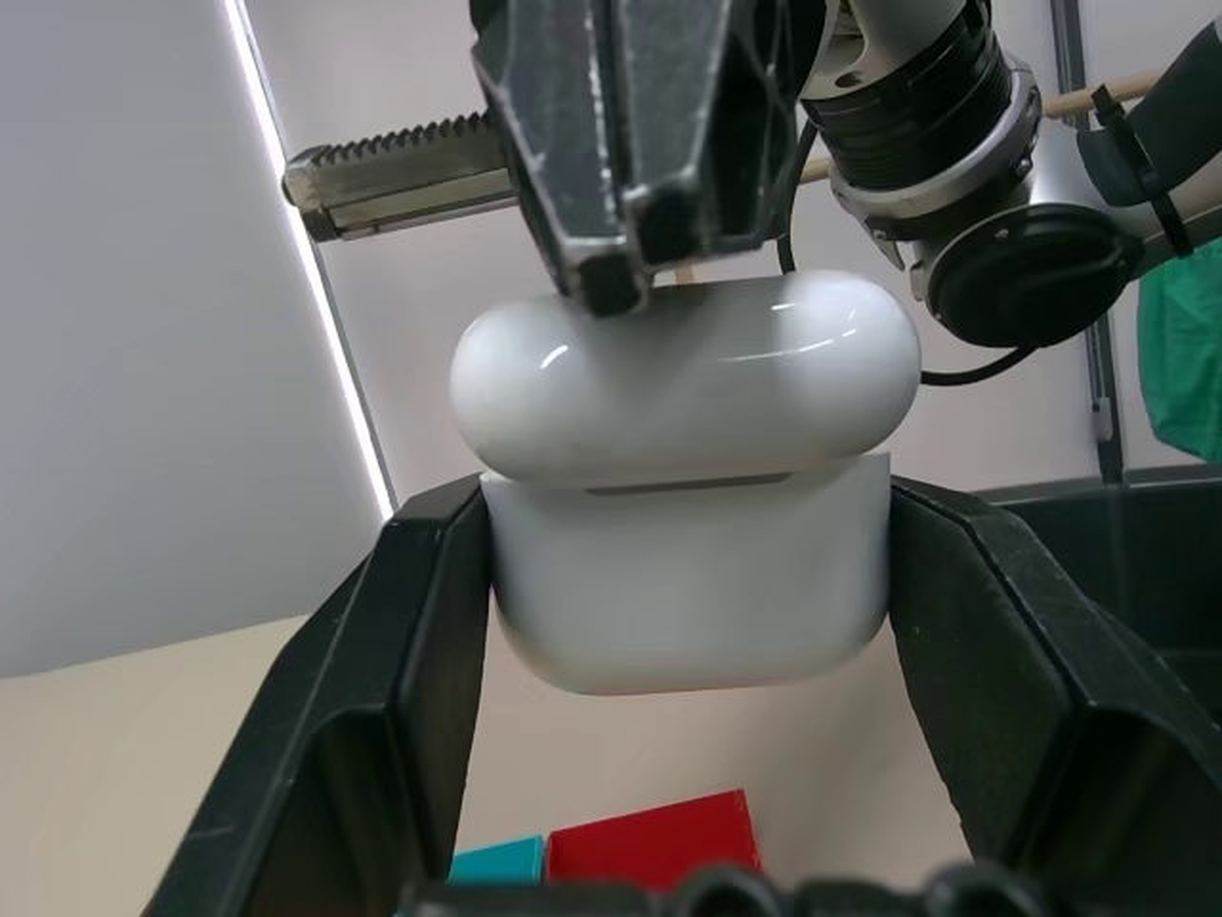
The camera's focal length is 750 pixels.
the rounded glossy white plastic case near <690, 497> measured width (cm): 4.7
